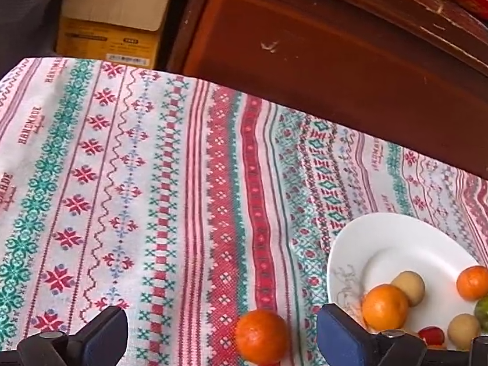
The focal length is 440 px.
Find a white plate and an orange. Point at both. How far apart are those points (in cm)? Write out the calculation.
White plate: pixel (383, 244), depth ≈ 33.4 cm
Orange: pixel (263, 341), depth ≈ 22.4 cm
Difference across the image ≈ 11.5 cm
Depth difference = 33.4 - 22.4 = 11.0 cm
Total distance = sqrt(difference across the image^2 + depth difference^2) = sqrt(11.5^2 + 11.0^2) = 15.9 cm
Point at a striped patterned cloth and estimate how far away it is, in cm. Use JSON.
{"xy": [186, 202], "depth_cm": 30.2}
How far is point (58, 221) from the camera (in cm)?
25.2
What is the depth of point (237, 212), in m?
0.312
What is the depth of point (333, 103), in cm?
40.4
